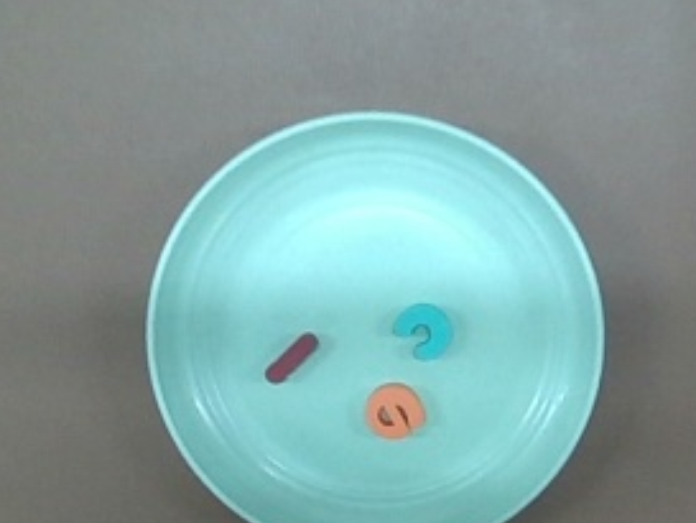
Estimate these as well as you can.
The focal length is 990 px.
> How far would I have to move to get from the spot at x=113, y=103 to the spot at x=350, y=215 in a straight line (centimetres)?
11.4 centimetres
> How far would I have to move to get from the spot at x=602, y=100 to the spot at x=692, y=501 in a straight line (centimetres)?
19.2 centimetres
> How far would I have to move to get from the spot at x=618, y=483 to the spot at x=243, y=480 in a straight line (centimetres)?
17.7 centimetres
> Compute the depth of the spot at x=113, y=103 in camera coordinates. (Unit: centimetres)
44.9 centimetres
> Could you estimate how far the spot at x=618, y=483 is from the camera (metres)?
0.456 metres
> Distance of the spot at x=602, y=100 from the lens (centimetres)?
43.8 centimetres
